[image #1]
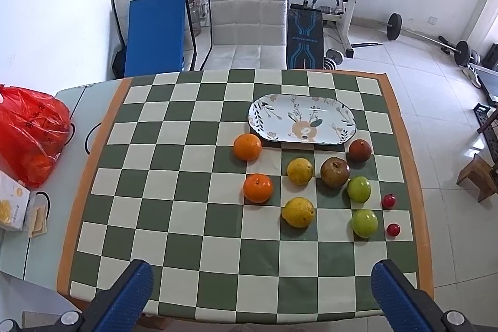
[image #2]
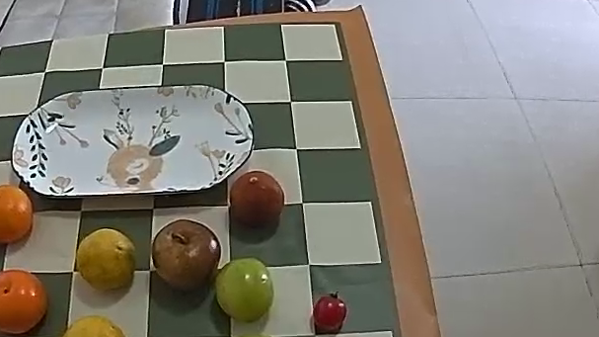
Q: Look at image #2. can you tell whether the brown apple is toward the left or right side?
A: Left
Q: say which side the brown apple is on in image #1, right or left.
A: Right
